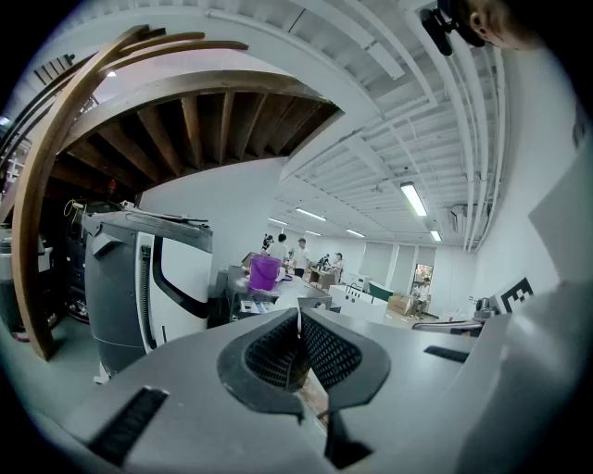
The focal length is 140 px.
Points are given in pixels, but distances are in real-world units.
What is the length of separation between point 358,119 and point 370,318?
332.6 centimetres

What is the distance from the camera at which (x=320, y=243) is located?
228.60 inches

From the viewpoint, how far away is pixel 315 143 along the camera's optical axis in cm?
151.5

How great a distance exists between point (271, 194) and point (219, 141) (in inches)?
43.11

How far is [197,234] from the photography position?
63.0 centimetres

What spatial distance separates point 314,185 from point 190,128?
270.3 cm

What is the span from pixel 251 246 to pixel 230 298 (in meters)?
1.456

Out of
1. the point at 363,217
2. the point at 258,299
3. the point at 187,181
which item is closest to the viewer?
the point at 258,299

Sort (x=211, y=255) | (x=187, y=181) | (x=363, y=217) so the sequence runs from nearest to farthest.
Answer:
1. (x=211, y=255)
2. (x=187, y=181)
3. (x=363, y=217)

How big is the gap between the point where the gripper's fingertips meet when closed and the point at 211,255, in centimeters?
76.2

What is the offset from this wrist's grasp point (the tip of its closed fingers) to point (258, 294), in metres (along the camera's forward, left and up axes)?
(0.511, 0.183, -0.212)

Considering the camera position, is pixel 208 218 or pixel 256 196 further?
pixel 256 196

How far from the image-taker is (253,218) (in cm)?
198.0

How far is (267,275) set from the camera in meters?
0.676

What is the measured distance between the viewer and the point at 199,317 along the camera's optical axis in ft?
1.982

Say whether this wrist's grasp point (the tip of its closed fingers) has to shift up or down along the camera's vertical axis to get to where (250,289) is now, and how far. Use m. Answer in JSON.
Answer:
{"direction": "down", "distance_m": 0.197}

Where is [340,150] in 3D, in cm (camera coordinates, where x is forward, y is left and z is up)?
(179.9, -65.2, 130.4)

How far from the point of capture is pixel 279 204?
4.455 m

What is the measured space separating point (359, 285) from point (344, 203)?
3.286 metres

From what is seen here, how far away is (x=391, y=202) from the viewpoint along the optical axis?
2.711m

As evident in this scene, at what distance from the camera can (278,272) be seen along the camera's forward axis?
742 millimetres

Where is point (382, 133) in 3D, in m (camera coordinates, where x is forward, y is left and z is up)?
(1.273, -1.026, 1.258)

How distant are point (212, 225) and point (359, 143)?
7.007 ft

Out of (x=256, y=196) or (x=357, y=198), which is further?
(x=357, y=198)

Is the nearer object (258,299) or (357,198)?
(258,299)

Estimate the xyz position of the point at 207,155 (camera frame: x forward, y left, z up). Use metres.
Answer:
(1.414, 1.107, 1.035)

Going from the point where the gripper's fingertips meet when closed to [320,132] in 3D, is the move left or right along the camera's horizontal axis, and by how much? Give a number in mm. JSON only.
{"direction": "right", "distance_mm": 262}
